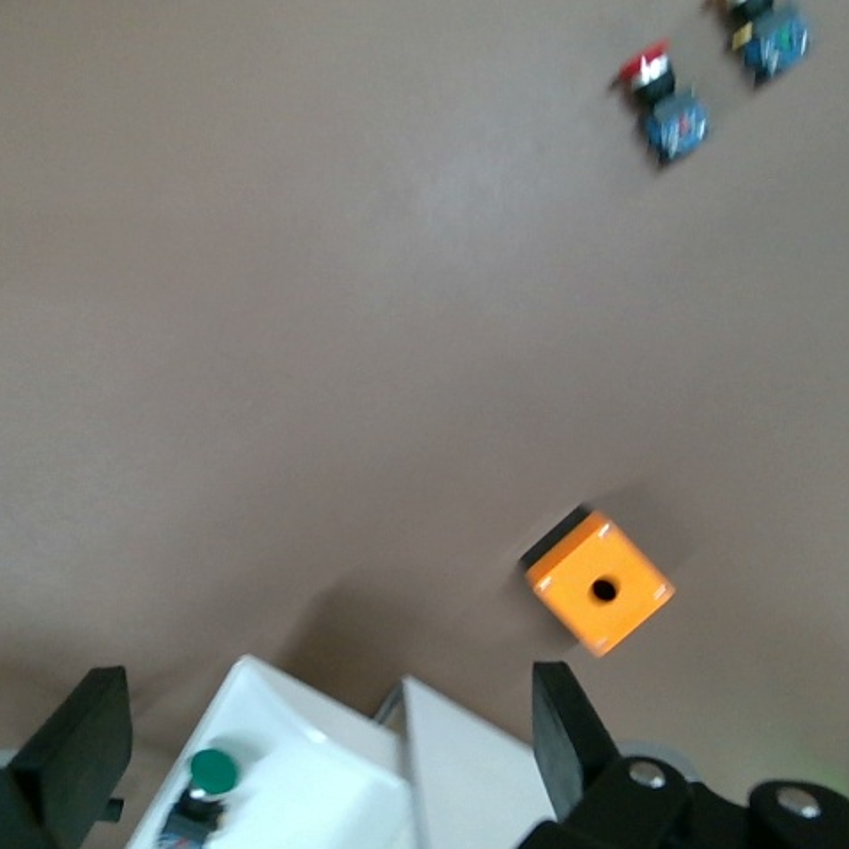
Along the gripper's pointing direction, the orange box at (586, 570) lies ahead of the fingertips by 0.34 metres.
Along the gripper's pointing direction, the green cap lies ahead of the fingertips by 0.30 metres.
Horizontally, the orange box is offset from the gripper to the right.
I need to move sideways to line up with the green cap, and the move is 0.10 metres to the left.
In the tool frame, the green cap's up/down displacement from the approach line is 0.22 metres down.
